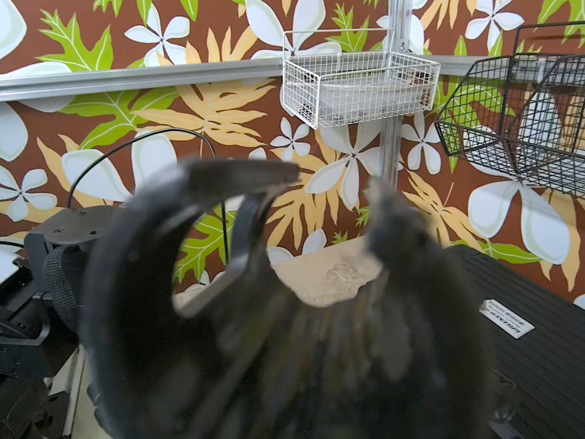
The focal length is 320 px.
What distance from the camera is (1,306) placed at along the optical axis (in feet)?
0.845

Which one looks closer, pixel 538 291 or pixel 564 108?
pixel 564 108

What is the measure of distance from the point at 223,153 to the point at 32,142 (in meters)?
0.318

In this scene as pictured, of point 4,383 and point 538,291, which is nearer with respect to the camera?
point 4,383

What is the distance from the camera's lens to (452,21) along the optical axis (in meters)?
0.592

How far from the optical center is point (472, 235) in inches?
26.45

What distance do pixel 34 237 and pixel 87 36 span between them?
409mm

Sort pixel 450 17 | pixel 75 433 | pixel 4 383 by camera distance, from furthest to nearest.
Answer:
1. pixel 450 17
2. pixel 75 433
3. pixel 4 383

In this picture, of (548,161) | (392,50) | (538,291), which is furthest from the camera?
(392,50)

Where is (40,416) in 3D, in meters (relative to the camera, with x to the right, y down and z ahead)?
(-0.350, 0.255, 0.458)

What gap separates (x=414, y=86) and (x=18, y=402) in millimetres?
702

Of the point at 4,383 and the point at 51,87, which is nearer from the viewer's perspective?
the point at 4,383

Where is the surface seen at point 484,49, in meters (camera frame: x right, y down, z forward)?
(0.332, -0.275, 0.549)

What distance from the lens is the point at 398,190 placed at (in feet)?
2.797

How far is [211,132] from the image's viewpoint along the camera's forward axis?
0.639 m

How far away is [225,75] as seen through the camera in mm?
581

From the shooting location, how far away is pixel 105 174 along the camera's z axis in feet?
1.936

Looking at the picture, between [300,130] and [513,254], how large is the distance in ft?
1.563

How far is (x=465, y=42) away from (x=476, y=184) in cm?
24.7

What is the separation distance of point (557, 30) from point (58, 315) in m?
0.669

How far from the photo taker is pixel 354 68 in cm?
67.4

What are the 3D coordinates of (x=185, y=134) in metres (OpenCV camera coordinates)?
(-0.207, -0.154, 0.619)

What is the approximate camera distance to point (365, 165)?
0.832 meters
